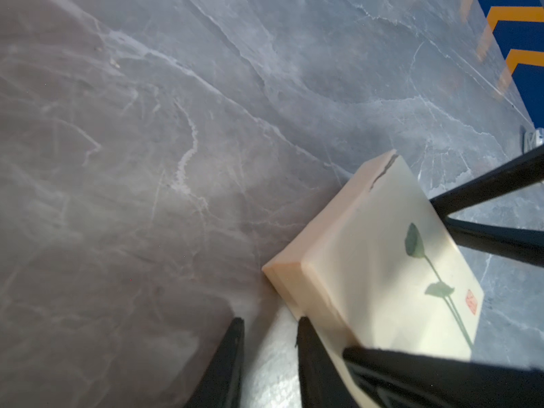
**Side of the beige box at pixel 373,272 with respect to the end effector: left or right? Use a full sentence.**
Compared with the jaws, the beige box at pixel 373,272 is off to the right.

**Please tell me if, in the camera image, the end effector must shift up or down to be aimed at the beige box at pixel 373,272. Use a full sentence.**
To line up on the beige box at pixel 373,272, the camera view shows the gripper should go up.

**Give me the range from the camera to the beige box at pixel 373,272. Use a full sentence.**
The camera is separated from the beige box at pixel 373,272 by 8.9 centimeters.

